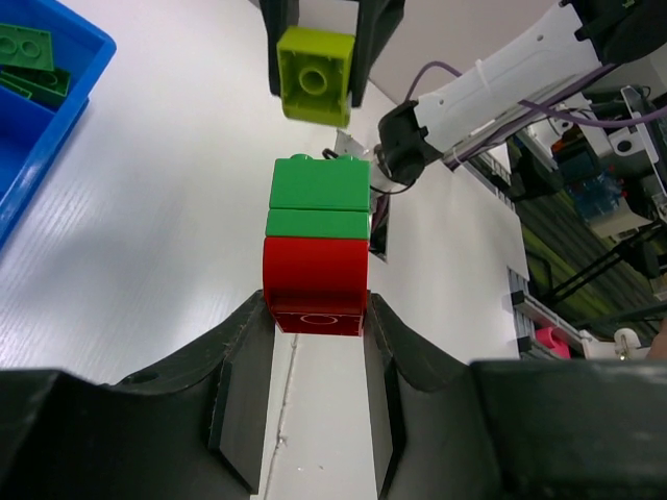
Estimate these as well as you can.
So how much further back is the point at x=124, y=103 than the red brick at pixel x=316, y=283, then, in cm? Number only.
31.6
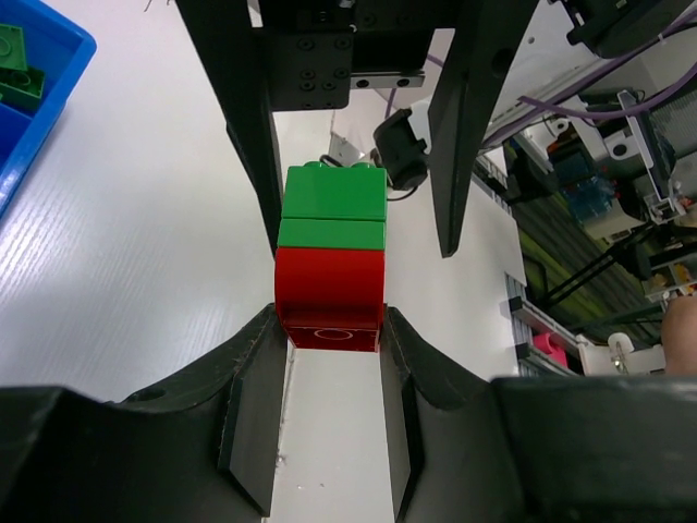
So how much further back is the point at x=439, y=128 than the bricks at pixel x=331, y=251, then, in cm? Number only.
6.2
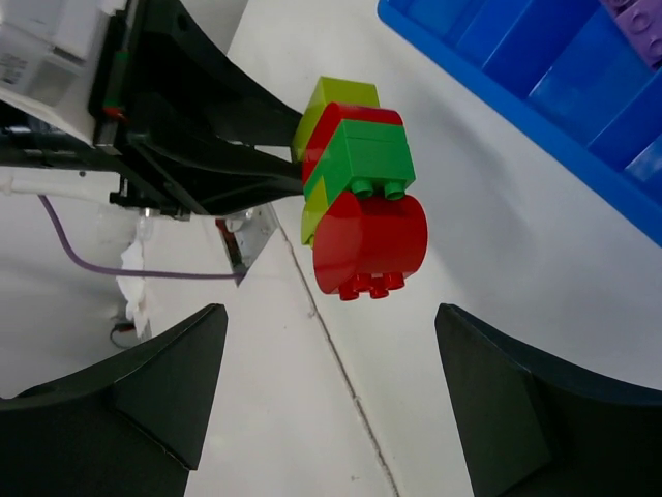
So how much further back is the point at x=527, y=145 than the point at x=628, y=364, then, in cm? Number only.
4.9
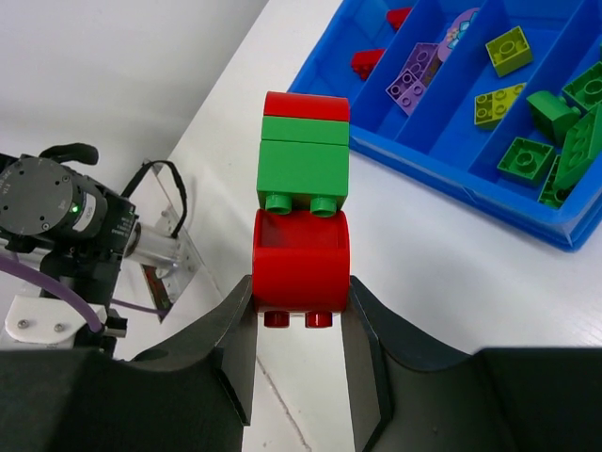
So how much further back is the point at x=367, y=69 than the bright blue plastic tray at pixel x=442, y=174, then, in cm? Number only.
17.8
